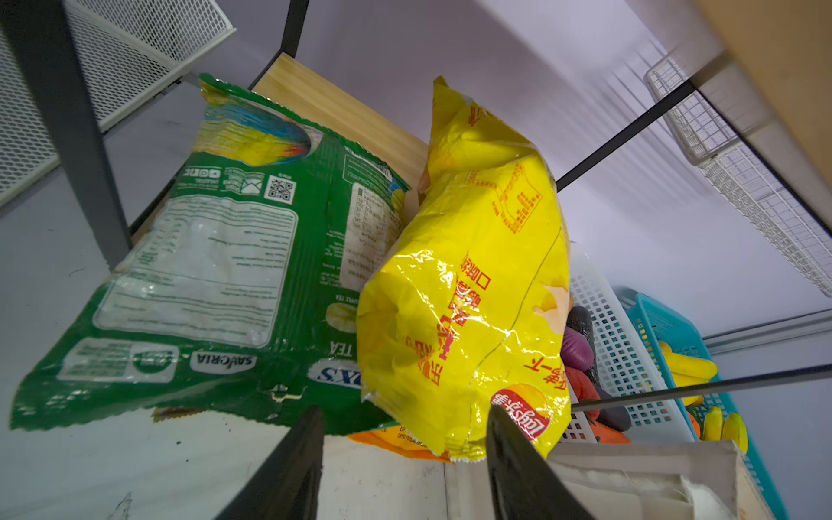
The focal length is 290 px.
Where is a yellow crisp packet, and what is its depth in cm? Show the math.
Position in the image: (463, 306)
Edges: (461, 94), (464, 459)
Size in pixels = √((464 - 461)² + (459 - 94)²) = 365 px
True size ≈ 19.7 cm
Distance from the camera = focal length · true size / size in pixels = 290 · 19.7 / 365 = 15.7 cm
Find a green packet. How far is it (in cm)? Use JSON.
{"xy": [218, 322], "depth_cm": 11.0}
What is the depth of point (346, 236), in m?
0.14
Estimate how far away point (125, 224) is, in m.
0.10
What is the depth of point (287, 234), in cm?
12.9
